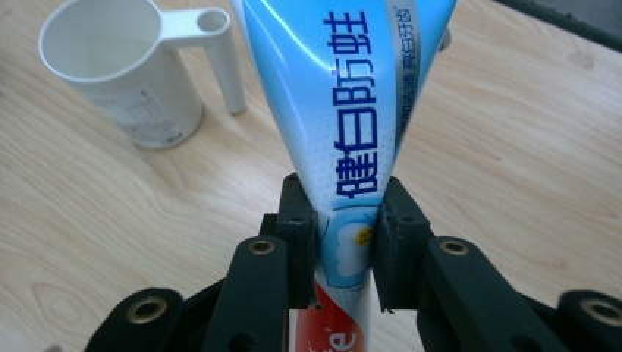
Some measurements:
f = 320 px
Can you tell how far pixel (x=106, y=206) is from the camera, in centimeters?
25.9
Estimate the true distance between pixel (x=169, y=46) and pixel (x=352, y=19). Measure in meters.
0.171
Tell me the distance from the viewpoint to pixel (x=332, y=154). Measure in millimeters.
75
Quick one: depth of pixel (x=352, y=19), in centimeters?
6.8
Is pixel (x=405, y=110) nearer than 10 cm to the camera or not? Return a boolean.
true
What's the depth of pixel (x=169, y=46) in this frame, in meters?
0.199
